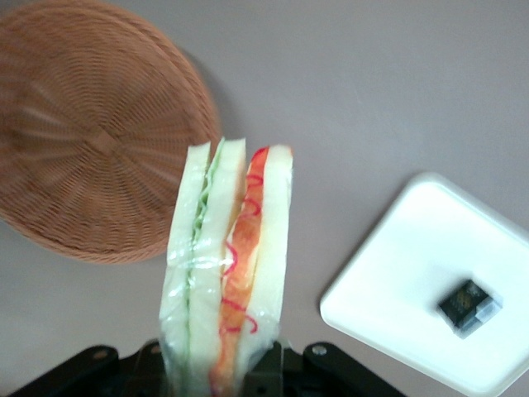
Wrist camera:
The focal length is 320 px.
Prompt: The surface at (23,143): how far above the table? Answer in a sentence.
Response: It's 1.5 cm up.

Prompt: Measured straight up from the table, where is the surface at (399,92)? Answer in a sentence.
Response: It's 0.0 cm up.

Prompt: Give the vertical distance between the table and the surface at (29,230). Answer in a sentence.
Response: It's 5.1 cm up.

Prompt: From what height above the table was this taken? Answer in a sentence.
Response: The camera is at 42.0 cm.

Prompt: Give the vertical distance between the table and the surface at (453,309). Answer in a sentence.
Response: Its height is 1.8 cm.

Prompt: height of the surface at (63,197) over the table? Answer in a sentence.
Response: It's 1.5 cm up.

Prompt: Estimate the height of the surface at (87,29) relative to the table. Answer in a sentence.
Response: Its height is 3.3 cm.

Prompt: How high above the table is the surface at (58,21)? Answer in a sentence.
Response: Its height is 4.3 cm.

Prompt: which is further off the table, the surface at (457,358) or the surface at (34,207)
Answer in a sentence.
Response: The surface at (34,207) is higher.

